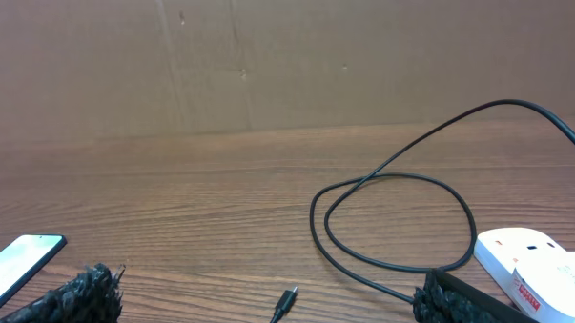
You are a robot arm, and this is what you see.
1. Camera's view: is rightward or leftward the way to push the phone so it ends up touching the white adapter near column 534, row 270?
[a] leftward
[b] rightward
[b]
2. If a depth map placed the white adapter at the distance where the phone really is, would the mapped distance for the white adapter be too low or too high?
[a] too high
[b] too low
[a]
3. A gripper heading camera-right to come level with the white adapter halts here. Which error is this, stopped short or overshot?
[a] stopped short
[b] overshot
[a]
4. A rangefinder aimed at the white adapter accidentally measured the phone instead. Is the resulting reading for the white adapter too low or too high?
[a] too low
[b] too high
[b]
